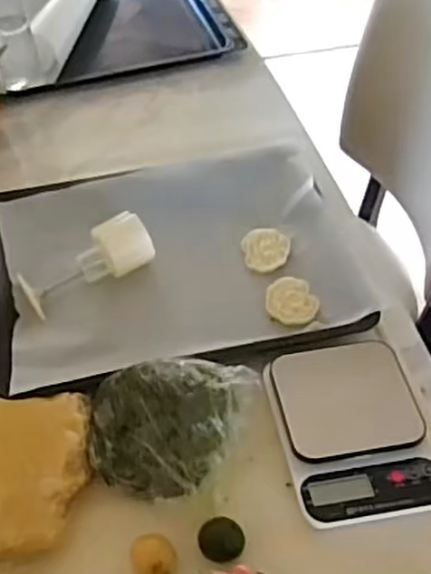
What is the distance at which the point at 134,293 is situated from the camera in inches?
30.55

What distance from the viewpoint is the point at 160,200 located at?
0.85m

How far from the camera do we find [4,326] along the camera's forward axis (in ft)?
2.36

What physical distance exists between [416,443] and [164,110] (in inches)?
24.84

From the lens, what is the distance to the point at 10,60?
40.96 inches

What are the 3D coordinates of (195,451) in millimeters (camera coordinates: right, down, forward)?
(-18, 141, 583)

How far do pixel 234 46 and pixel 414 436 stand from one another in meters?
0.73

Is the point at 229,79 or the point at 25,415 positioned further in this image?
the point at 229,79

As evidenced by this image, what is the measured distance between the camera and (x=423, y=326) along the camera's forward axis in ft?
3.75

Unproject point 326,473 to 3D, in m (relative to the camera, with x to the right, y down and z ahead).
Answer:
(0.096, 0.163, 0.591)

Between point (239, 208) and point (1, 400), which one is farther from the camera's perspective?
point (239, 208)

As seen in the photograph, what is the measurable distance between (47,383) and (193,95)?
1.799ft

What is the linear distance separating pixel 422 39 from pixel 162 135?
0.41 meters

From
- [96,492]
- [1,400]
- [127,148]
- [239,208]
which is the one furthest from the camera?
[127,148]

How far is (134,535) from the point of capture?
56.1 centimetres

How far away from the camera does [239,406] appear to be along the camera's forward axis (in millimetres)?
608

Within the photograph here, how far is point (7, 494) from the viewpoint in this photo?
1.857ft

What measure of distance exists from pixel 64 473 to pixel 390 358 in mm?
320

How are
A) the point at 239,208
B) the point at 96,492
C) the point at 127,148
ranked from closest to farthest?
1. the point at 96,492
2. the point at 239,208
3. the point at 127,148

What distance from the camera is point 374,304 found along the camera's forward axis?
715 mm

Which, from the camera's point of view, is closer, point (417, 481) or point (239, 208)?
point (417, 481)

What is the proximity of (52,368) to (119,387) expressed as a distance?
0.330ft

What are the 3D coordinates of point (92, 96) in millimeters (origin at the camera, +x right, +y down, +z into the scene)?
(-181, -272, 1077)
